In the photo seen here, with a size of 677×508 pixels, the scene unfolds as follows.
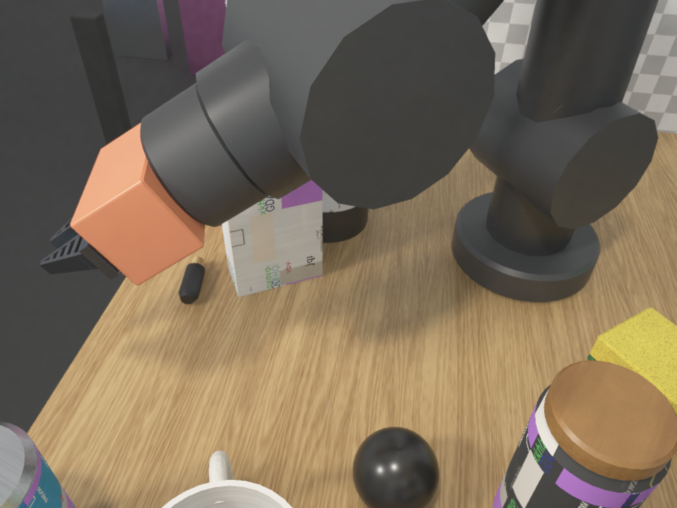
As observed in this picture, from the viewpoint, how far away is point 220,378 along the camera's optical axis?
1.494ft

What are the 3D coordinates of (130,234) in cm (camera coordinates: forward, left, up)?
(29.0, 10.7, 1.0)

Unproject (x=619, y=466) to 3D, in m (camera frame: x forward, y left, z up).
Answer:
(0.261, -0.130, -0.098)

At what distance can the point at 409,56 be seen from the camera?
0.808ft

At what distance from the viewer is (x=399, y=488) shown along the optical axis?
0.341 metres

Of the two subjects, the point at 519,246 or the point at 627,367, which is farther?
the point at 519,246

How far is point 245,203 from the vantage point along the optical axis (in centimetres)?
30.9

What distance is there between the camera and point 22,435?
0.283 metres

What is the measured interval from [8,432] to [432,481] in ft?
0.786

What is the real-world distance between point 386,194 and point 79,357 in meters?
0.319

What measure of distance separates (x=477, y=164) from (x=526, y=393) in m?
0.335

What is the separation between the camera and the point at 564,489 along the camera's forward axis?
0.941ft

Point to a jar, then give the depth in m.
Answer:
(591,442), 0.268 m

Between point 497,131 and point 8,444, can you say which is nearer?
point 8,444

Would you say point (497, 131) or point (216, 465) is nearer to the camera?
point (216, 465)

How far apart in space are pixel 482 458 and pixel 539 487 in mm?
108

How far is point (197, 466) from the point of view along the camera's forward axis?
40.0 cm

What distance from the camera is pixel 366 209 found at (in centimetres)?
59.0

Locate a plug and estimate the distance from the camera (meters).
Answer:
(192, 281), 0.512 meters
